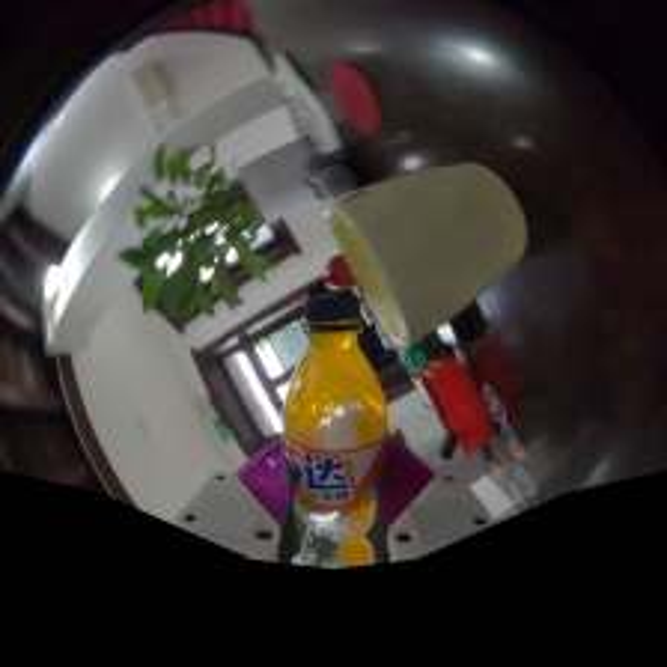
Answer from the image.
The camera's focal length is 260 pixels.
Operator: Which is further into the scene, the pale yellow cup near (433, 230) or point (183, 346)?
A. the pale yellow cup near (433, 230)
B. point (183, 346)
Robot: B
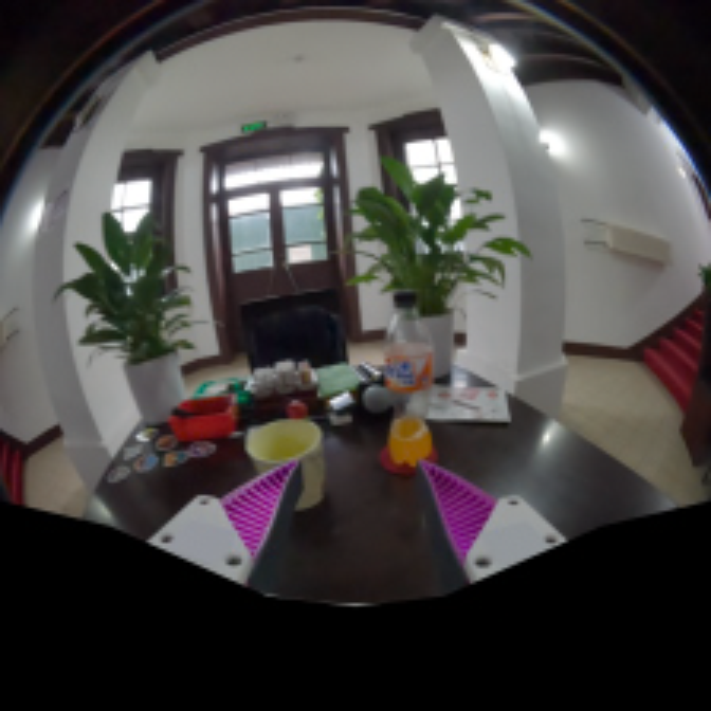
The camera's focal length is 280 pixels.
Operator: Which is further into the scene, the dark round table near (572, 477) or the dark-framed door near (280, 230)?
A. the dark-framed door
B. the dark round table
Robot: A
